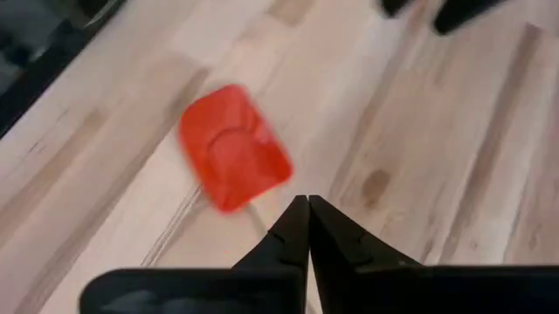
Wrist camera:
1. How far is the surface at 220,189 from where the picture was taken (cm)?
Maybe 20 centimeters.
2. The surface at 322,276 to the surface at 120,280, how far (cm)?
approx 6 centimeters
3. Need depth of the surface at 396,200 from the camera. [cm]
Somewhere near 21 centimeters.
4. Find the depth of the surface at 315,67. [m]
About 0.24 meters.
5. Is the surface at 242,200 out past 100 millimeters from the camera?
yes
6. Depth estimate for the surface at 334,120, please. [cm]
The camera is 23 centimeters from the surface at 334,120.
